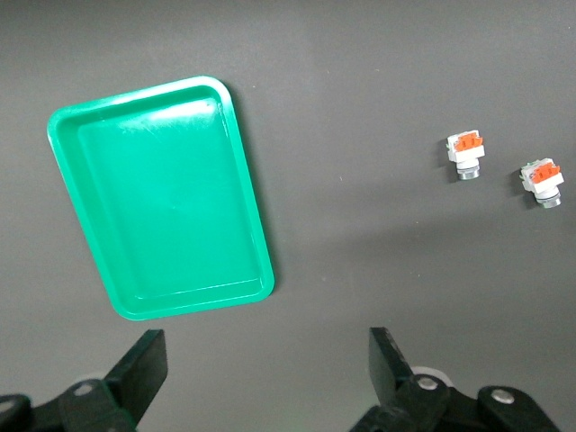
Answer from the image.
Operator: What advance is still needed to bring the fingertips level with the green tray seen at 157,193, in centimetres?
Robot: About 36.4 centimetres
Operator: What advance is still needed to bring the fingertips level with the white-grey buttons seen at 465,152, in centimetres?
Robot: About 30.6 centimetres
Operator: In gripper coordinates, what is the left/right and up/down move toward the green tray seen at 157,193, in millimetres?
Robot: Left: 189 millimetres / up: 69 millimetres
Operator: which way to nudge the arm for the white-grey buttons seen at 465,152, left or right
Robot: Right
